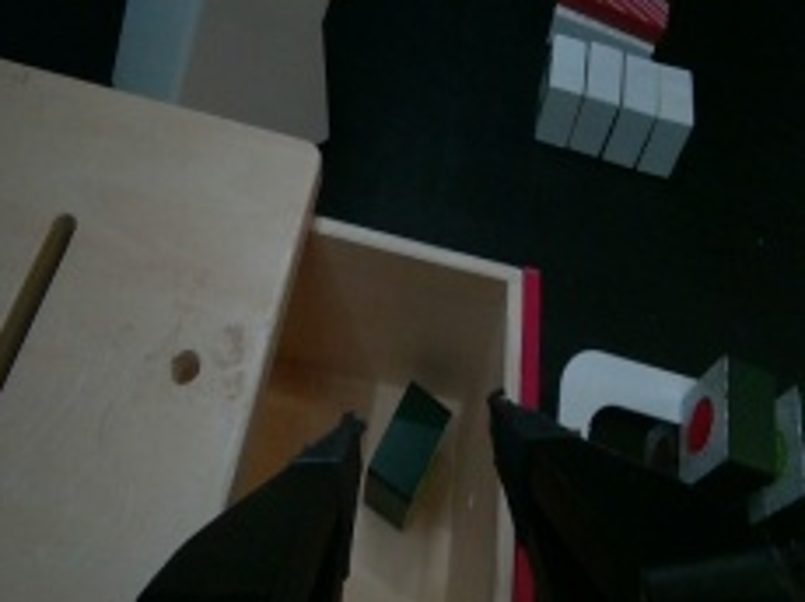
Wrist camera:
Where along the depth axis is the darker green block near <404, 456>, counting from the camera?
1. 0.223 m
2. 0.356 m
1
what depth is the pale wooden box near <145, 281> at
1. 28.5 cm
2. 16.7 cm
2
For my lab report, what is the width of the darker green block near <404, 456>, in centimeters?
2.2 cm
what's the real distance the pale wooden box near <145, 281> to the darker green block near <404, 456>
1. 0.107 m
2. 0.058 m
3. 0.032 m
1
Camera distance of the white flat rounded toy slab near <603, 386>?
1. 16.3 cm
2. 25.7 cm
2
